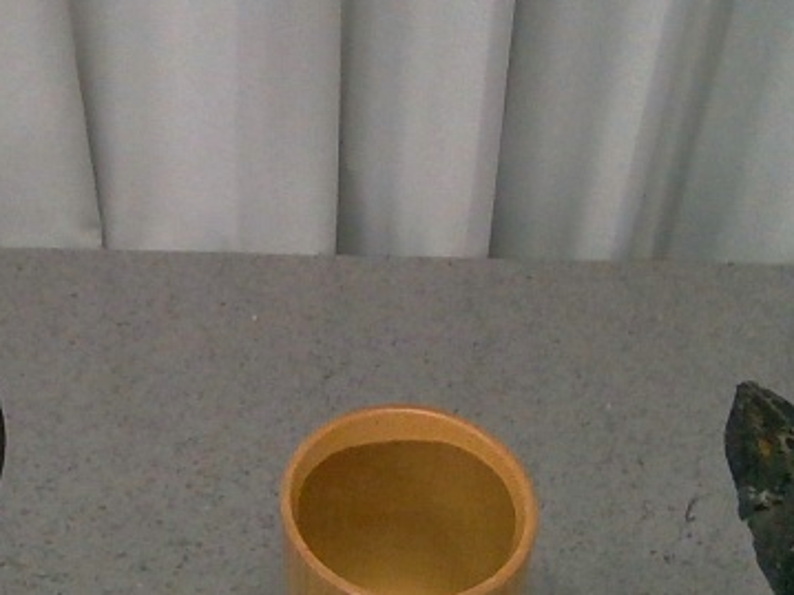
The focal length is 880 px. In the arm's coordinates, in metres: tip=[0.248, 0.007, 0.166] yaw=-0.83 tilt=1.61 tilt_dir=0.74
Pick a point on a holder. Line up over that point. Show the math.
Holder: pixel (408, 582)
Where the gripper would land: below the image
Offset right in the image ≈ 0.036 m
Offset up in the image ≈ 0.155 m
Image right, in the arm's axes = (cos(yaw), sin(yaw)) = (cos(-0.83), sin(-0.83)) = (0.675, -0.738)
Image up, in the arm's axes = (-sin(yaw), cos(yaw)) = (0.738, 0.675)
Move = offset right * image right + offset up * image up = 0.036 * (0.675, -0.738) + 0.155 * (0.738, 0.675) = (0.139, 0.078) m
Goal = tip + move = (0.248, 0.007) + (0.139, 0.078) = (0.387, 0.085) m
Distance to move = sqrt(0.139^2 + 0.078^2) = 0.159 m
Already lined up (within 0.02 m)? 0.159 >= 0.02, so no
